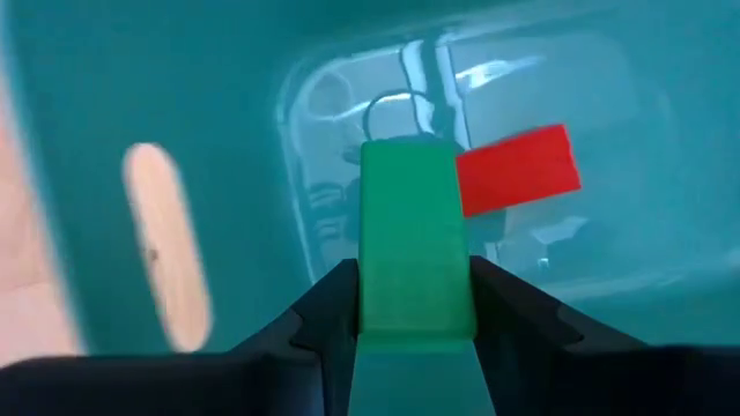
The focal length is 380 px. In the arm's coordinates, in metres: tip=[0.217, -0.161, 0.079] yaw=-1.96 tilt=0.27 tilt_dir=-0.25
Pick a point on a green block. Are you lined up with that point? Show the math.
Green block: pixel (417, 316)
Where the gripper would land: (409, 273)
Gap right in the image ≈ 0.001 m
Gap up in the image ≈ -0.004 m
Image right, in the arm's axes = (cos(yaw), sin(yaw)) = (cos(-1.96), sin(-1.96)) = (-0.379, -0.925)
Image up, in the arm's axes = (-sin(yaw), cos(yaw)) = (0.925, -0.379)
Move = gap right · image right + gap up · image up = 0.001 · (-0.379, -0.925) + (-0.004) · (0.925, -0.379) = (-0.004, 0.001) m
Goal = tip + move = (0.217, -0.161) + (-0.004, 0.001) = (0.213, -0.160) m
Distance to move = √((-0.004)² + 0.001²) = 0.004 m
Lined up (within 0.02 m)? 0.004 < 0.02, so yes
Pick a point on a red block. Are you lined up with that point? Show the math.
Red block: pixel (517, 171)
Where the gripper would land: (409, 273)
Gap right in the image ≈ 0.050 m
Gap up in the image ≈ 0.029 m
Image right, in the arm's axes = (cos(yaw), sin(yaw)) = (cos(-1.96), sin(-1.96)) = (-0.379, -0.925)
Image up, in the arm's axes = (-sin(yaw), cos(yaw)) = (0.925, -0.379)
Move = gap right · image right + gap up · image up = 0.050 · (-0.379, -0.925) + 0.029 · (0.925, -0.379) = (0.008, -0.057) m
Goal = tip + move = (0.217, -0.161) + (0.008, -0.057) = (0.225, -0.218) m
Distance to move = √(0.008² + (-0.057)²) = 0.058 m
Lined up (within 0.02 m)? 0.058 ≥ 0.02, so no
